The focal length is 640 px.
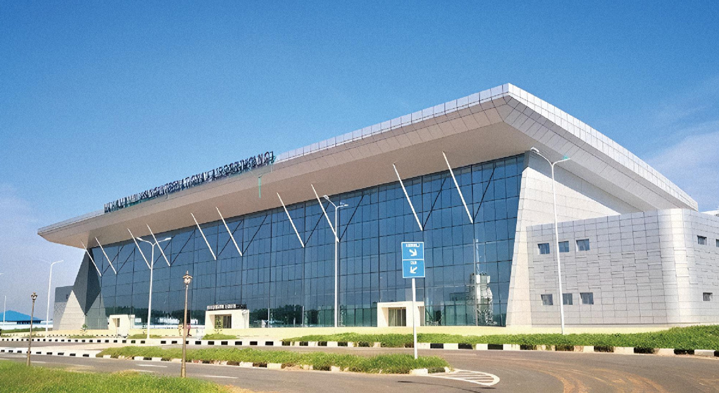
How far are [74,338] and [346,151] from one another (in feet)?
127

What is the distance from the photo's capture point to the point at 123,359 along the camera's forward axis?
109 feet

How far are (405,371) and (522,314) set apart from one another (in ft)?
89.8

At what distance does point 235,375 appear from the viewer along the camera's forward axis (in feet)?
70.1

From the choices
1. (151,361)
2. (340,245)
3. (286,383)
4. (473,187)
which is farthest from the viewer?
(340,245)

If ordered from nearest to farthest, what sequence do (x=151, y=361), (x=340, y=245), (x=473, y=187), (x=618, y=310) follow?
(x=151, y=361)
(x=618, y=310)
(x=473, y=187)
(x=340, y=245)

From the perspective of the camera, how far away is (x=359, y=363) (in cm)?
2170

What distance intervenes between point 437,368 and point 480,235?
29723 mm

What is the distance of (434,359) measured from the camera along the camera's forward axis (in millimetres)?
20938

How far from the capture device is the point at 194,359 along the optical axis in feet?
97.2

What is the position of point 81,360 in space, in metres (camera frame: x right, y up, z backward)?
(-14.31, -8.43, -32.78)

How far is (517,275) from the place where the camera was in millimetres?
45688

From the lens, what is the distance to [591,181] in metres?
49.5

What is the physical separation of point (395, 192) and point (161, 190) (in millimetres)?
27683

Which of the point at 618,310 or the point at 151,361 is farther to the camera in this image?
the point at 618,310

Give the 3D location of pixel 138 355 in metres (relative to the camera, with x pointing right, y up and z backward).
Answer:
(-11.52, -8.28, -33.19)

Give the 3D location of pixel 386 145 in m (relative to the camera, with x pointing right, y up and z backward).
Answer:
(2.06, 3.82, -48.16)

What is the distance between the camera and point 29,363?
82.8 feet

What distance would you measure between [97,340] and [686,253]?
50.2m

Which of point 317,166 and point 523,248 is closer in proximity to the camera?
point 523,248

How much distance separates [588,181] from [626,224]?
810cm

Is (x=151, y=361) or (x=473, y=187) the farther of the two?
(x=473, y=187)

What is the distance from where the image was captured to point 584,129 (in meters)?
44.2
